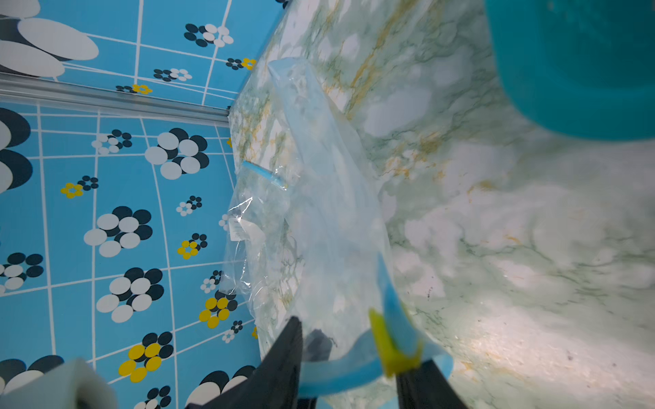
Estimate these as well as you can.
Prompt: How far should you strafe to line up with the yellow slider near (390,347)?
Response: Right 16 millimeters.

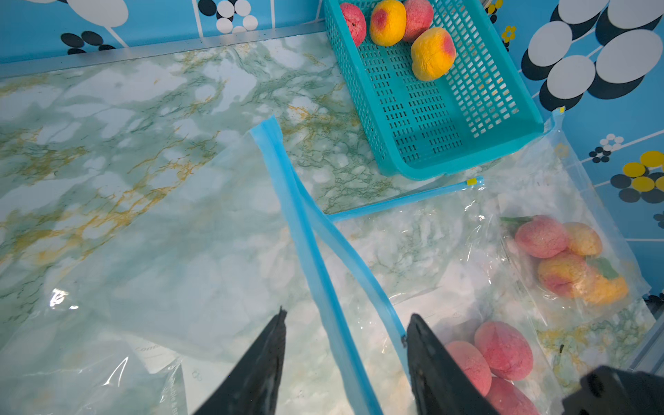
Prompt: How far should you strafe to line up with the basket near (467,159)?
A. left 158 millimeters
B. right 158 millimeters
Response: B.

